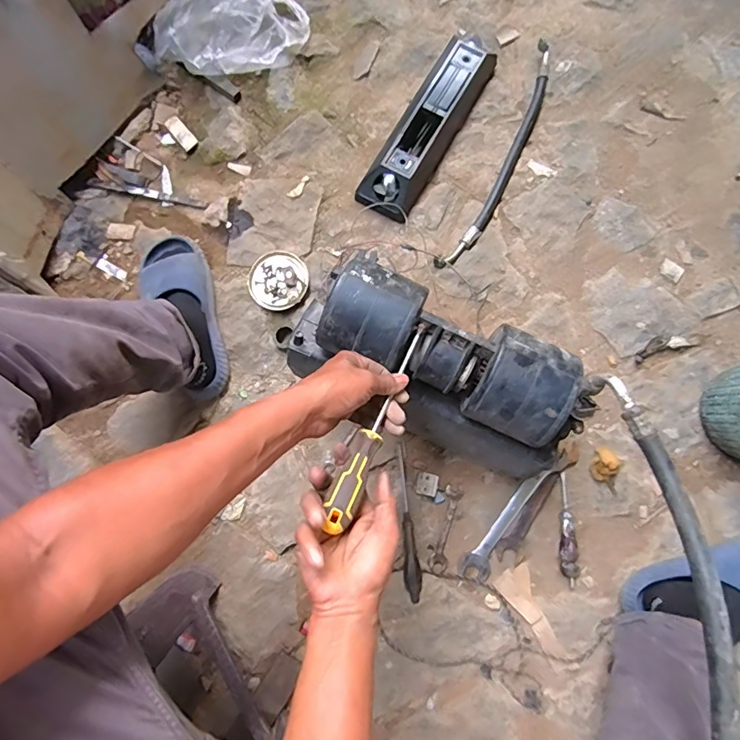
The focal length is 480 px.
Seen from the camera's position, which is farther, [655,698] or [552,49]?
[552,49]

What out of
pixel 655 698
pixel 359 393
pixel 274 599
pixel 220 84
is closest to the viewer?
pixel 359 393

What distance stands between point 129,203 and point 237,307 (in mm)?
295

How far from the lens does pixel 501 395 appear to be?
1.827 ft

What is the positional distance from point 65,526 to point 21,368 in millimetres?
184

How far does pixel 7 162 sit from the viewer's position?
2.483 feet

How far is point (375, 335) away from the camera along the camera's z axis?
0.57 metres

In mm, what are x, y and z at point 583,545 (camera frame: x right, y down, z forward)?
(355, 292, 801)

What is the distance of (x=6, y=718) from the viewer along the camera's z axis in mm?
319

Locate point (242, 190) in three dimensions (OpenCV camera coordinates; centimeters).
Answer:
(-23.9, -33.6, 90.2)

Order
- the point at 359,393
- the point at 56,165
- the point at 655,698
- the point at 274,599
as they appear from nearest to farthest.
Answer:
the point at 359,393 → the point at 655,698 → the point at 274,599 → the point at 56,165

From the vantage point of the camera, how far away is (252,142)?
915mm

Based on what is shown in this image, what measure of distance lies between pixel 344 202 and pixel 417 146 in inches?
6.58

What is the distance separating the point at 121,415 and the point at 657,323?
935 millimetres

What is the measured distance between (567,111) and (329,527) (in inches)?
36.49

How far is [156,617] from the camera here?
1.938 ft

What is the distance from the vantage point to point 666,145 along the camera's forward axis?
0.93 m

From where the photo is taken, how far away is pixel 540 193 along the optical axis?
2.979 ft

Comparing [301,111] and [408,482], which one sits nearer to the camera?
[408,482]

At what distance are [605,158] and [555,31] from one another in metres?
0.29

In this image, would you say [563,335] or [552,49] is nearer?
[563,335]

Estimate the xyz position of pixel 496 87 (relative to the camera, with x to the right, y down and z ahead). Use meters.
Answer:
(0.249, -0.558, 0.950)

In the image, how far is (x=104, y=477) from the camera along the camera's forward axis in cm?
35.4
